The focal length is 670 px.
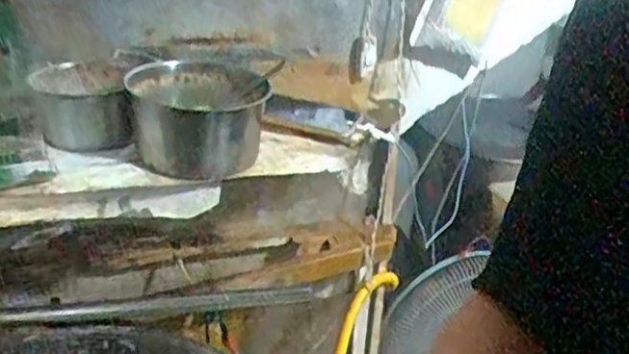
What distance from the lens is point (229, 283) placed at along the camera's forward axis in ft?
2.890

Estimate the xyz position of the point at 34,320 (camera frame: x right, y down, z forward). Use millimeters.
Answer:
(-336, 173, 801)

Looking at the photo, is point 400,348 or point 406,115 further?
point 400,348

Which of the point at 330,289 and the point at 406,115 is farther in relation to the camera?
the point at 330,289

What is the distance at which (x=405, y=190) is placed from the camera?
1.003m

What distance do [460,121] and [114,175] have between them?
0.540 metres

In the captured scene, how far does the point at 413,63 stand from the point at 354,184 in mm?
193

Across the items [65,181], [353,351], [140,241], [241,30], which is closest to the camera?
[65,181]

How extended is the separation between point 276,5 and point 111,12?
7.77 inches

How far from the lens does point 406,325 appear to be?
118.5 cm

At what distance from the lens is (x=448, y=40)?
0.885 m

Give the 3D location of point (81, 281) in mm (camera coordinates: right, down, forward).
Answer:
(-319, 143, 914)

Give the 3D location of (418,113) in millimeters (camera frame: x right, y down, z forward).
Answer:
(146, -90, 939)

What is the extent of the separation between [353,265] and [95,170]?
1.383ft

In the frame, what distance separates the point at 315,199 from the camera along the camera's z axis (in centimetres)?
96.3

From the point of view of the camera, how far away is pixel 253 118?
72.6cm

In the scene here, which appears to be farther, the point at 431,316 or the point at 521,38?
the point at 431,316

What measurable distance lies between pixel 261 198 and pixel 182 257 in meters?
0.137

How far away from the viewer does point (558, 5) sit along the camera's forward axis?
0.945 meters

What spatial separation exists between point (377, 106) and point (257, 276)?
28.1 cm

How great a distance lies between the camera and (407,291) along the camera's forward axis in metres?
1.182

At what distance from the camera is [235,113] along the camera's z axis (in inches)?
27.89

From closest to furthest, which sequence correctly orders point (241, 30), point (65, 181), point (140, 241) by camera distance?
1. point (65, 181)
2. point (241, 30)
3. point (140, 241)
